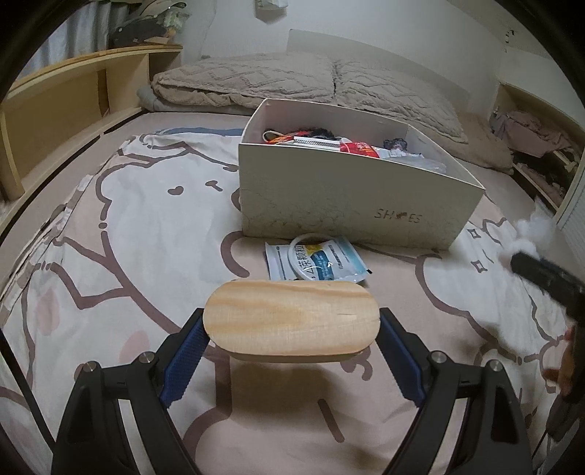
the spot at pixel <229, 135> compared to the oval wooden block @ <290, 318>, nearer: The oval wooden block @ <290, 318>
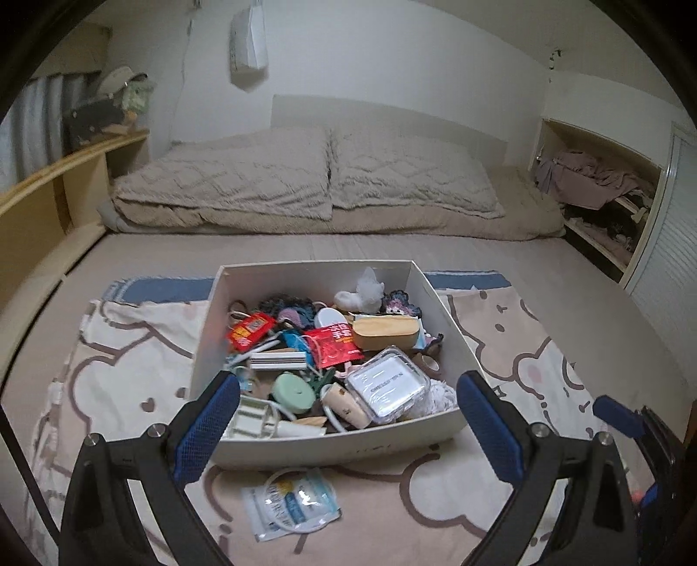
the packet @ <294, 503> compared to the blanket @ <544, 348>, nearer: The packet
